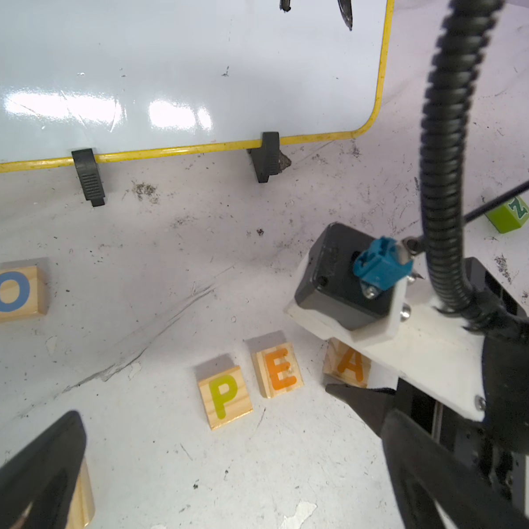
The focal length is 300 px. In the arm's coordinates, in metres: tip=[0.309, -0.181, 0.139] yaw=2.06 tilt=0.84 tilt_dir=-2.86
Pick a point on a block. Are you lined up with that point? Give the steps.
Block: pixel (225, 397)
Spot straight below the gripper: (201, 403)
Error right in the image ~ 0.016 m
Error up in the image ~ 0.003 m
Image right, in the arm's axes = (cos(yaw), sin(yaw)) = (cos(2.06), sin(2.06)) = (-0.470, 0.883)
Image up, in the arm's axes = (-sin(yaw), cos(yaw)) = (-0.883, -0.470)
Move = error right * image right + error up * image up = 0.016 * (-0.470, 0.883) + 0.003 * (-0.883, -0.470) = (-0.010, 0.013) m
New position = tip + move = (0.309, -0.181) + (-0.010, 0.013) = (0.299, -0.168) m
Length of the move = sqrt((-0.010)**2 + 0.013**2) = 0.016 m
Lined up (within 0.02 m)? 0.016 < 0.02, so yes
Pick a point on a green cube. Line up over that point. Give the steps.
Green cube: pixel (510, 215)
Spot straight below the gripper: (201, 403)
Error right in the image ~ 0.307 m
Error up in the image ~ 0.159 m
Image right, in the arm's axes = (cos(yaw), sin(yaw)) = (cos(2.06), sin(2.06)) = (-0.470, 0.883)
Image up, in the arm's axes = (-sin(yaw), cos(yaw)) = (-0.883, -0.470)
Move = error right * image right + error up * image up = 0.307 * (-0.470, 0.883) + 0.159 * (-0.883, -0.470) = (-0.285, 0.196) m
New position = tip + move = (0.309, -0.181) + (-0.285, 0.196) = (0.024, 0.015) m
Length of the move = sqrt((-0.285)**2 + 0.196**2) = 0.346 m
Lined up before moving (within 0.02 m)? 0.346 >= 0.02, so no
